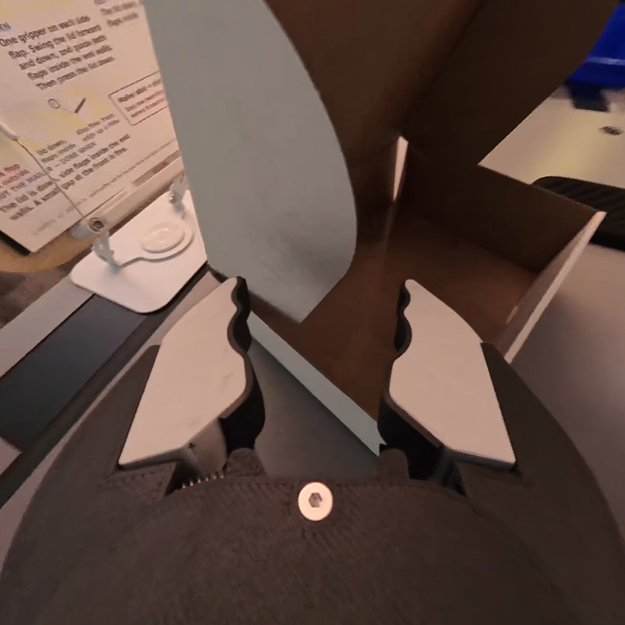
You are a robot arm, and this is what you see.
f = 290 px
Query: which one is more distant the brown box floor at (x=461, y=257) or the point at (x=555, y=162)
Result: point at (x=555, y=162)
